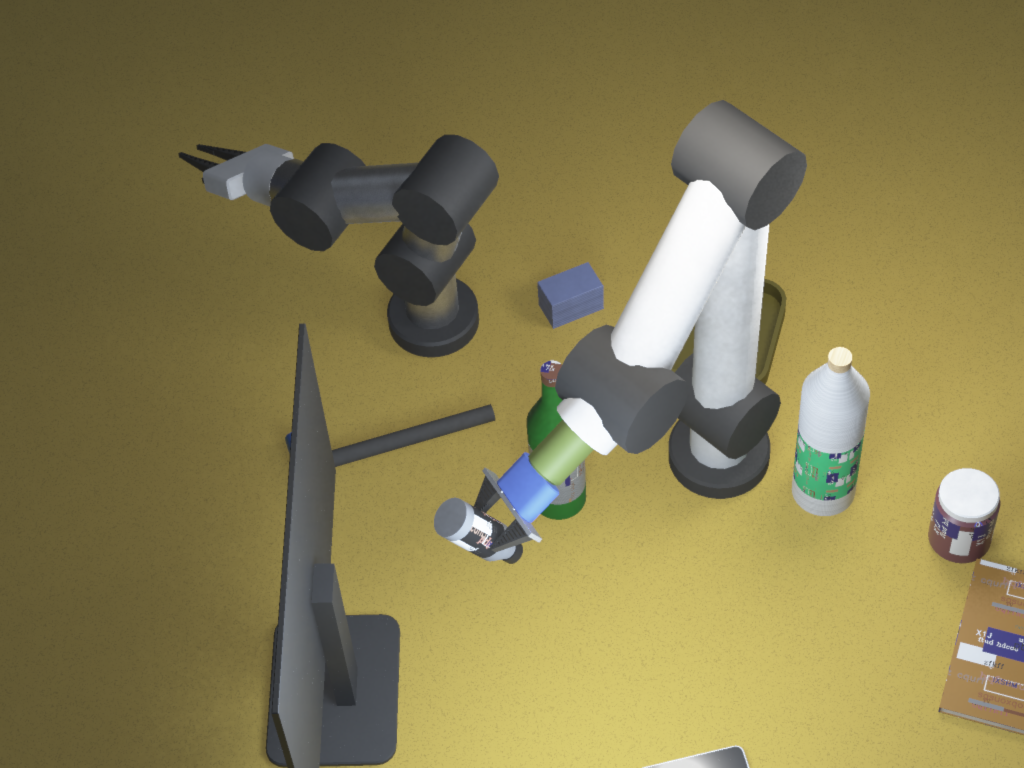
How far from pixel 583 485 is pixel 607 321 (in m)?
0.327

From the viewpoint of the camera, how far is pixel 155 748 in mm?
2818

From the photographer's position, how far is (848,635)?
2.866 m

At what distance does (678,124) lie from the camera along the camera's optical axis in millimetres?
3412

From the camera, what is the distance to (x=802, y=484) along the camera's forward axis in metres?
2.942

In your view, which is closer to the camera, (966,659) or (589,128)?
(966,659)

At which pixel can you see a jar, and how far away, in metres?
(964,515), 2.830 metres

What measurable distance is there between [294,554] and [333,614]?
0.173 m

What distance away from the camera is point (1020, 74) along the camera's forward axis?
344.0 cm

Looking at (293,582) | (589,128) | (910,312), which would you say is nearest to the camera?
(293,582)

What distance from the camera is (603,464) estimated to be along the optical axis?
304.4cm

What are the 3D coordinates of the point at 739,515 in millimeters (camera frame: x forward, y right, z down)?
(2984, 314, 182)

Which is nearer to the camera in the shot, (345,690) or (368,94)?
(345,690)

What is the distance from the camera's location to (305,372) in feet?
8.622

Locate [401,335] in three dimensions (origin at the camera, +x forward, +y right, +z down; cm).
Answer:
(315.2, -16.1, -7.1)

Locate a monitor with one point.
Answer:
(323,620)

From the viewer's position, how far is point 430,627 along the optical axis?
9.527ft

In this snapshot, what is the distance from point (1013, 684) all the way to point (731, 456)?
18.58 inches

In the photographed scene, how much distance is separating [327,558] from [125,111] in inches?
40.89
